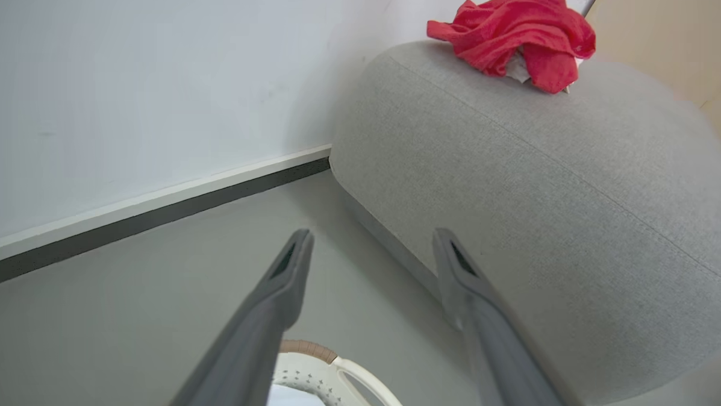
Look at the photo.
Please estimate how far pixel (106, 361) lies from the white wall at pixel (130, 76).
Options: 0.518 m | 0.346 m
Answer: 0.346 m
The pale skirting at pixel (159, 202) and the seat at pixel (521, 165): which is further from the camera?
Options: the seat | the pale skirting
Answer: the pale skirting
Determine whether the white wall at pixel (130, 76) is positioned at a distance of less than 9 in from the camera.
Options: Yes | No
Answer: No
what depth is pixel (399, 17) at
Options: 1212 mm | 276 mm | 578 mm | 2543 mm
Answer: 578 mm
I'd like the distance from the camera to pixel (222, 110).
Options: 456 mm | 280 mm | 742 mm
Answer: 456 mm
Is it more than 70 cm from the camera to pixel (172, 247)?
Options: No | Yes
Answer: No
